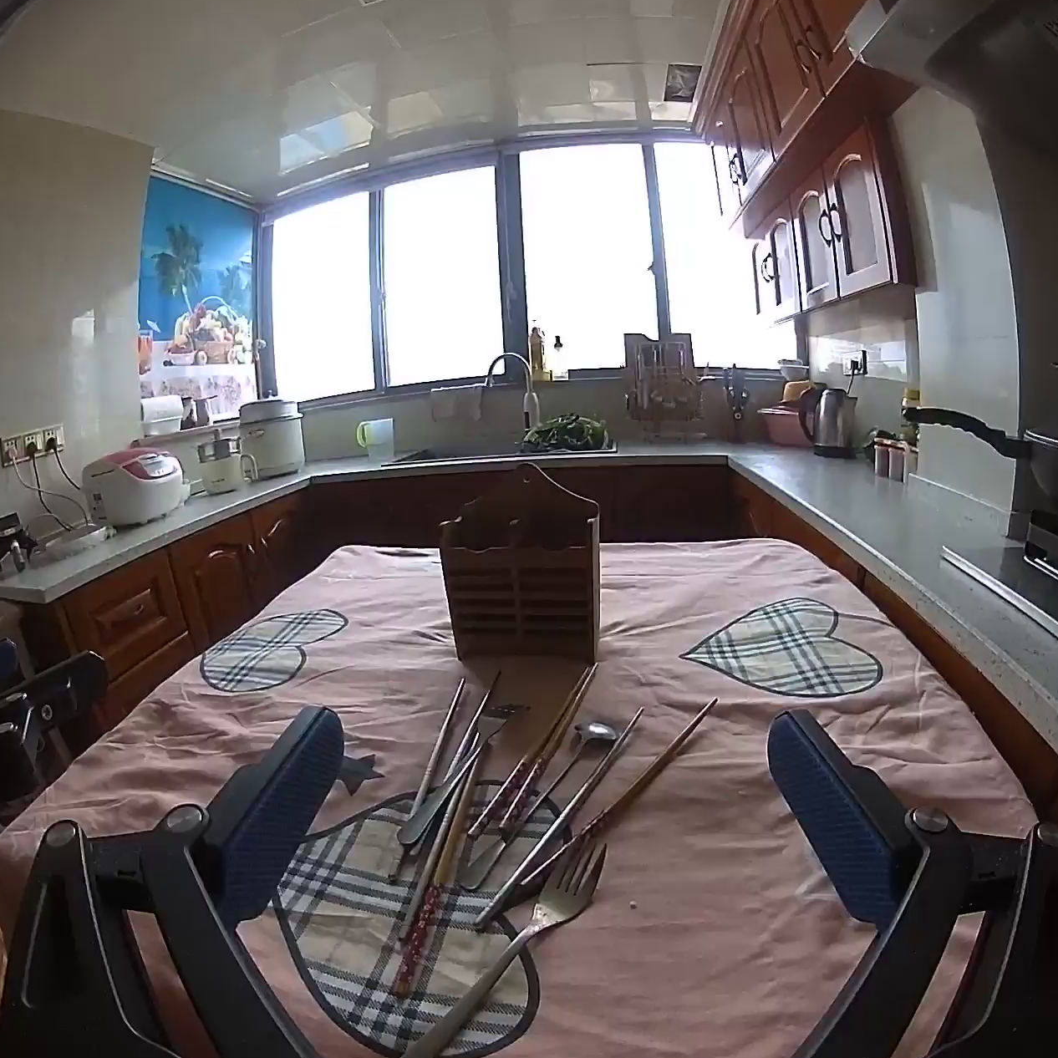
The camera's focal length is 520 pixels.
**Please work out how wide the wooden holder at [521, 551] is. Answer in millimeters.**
Approximately 147 mm

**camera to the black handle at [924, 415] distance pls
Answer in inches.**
Approximately 21.2 in

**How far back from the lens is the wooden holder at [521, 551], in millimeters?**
Approximately 465 mm

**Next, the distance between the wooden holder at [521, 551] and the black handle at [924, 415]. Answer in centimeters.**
Approximately 56.5 cm

